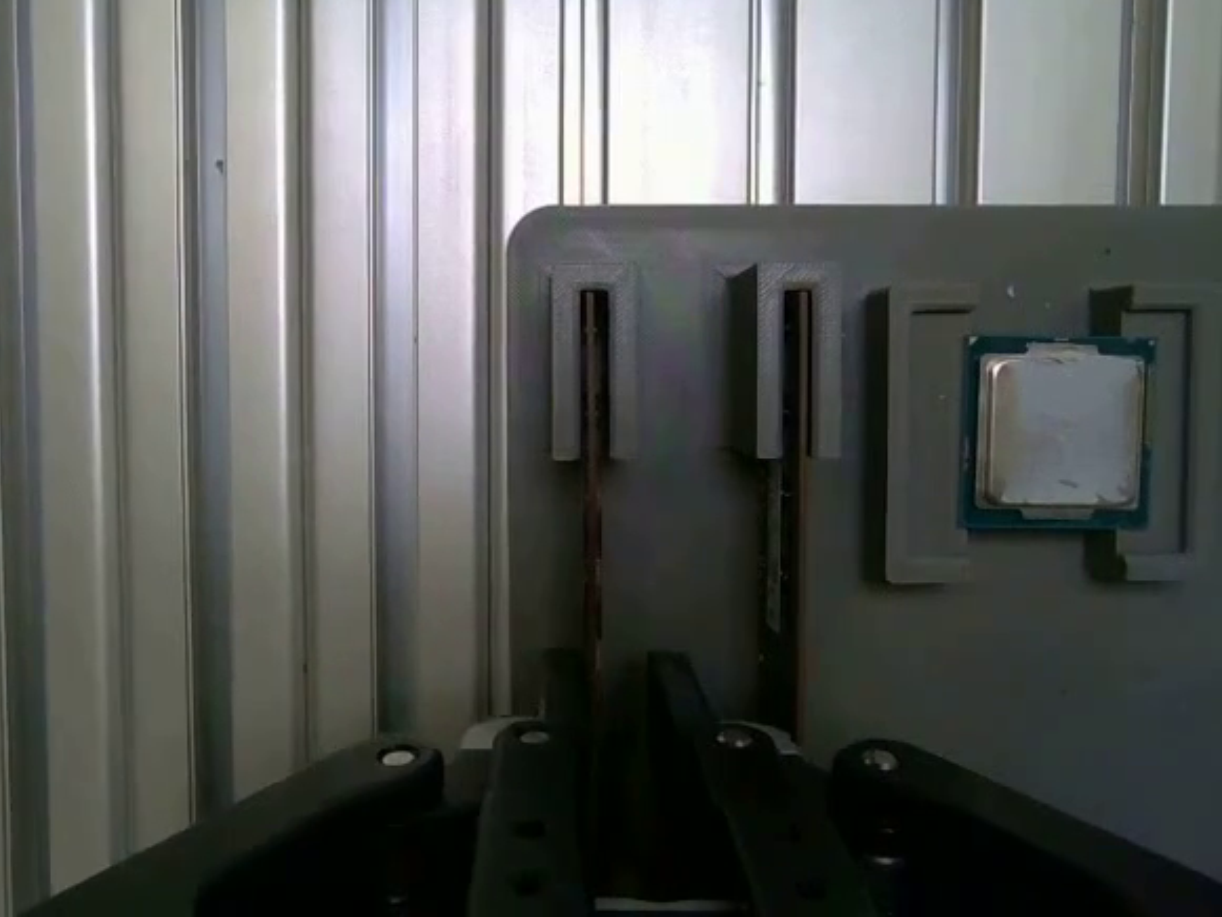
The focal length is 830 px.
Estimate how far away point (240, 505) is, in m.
0.176
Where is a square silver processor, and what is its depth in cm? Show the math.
Position in the image: (1063, 406)
Edges: (1058, 509), (1064, 343)
Size in the image = √((1064 - 1058)² + (509 - 343)²) = 166 px
Physical size ≈ 3.2 cm
Depth = focal length · physical size / size in the image = 830 · 3.2 / 166 = 16.0 cm
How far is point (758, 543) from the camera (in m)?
0.168
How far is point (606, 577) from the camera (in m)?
0.169
